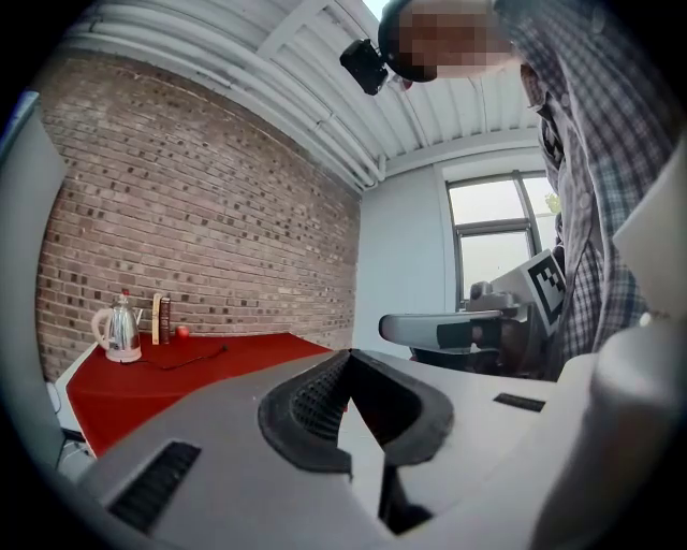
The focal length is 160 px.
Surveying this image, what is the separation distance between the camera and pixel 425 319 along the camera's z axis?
12.3 centimetres

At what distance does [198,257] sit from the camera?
2.520ft

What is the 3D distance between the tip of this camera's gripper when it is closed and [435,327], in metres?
0.064

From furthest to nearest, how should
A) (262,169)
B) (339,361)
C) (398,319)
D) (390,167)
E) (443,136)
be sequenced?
(390,167)
(443,136)
(262,169)
(398,319)
(339,361)

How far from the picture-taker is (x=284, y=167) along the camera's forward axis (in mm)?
1246

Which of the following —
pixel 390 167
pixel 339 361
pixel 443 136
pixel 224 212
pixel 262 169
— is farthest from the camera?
pixel 390 167

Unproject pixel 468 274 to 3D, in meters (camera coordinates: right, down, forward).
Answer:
(1.314, 0.032, 1.513)

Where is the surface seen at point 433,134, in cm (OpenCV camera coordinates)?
(98.2, -155.5, 138.8)

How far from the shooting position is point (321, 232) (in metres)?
1.590

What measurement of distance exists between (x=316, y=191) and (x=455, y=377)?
5.738 feet

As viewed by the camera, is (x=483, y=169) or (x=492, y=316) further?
(x=483, y=169)

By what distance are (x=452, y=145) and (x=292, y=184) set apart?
5.930 ft

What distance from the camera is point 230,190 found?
904 millimetres

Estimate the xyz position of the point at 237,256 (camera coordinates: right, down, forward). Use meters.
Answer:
(-0.730, -0.103, 0.969)

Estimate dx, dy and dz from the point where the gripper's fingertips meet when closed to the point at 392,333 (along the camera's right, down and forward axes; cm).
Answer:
(3.2, 0.1, 2.4)

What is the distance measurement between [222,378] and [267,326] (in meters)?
0.702

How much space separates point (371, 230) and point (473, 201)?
132.0 centimetres

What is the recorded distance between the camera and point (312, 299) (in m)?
1.484

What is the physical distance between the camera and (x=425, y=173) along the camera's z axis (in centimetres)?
168.0

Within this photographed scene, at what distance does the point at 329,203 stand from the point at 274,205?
672 millimetres

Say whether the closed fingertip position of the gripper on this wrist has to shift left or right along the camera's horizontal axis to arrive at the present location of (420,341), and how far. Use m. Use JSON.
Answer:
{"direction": "right", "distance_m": 0.053}

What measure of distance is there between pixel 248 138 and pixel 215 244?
2.943 feet

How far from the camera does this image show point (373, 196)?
210.7 cm

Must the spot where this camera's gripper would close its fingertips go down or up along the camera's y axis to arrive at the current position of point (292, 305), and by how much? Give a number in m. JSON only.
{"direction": "down", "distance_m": 0.232}

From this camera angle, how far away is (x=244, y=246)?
100.4 cm

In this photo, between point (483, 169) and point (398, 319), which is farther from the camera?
point (483, 169)
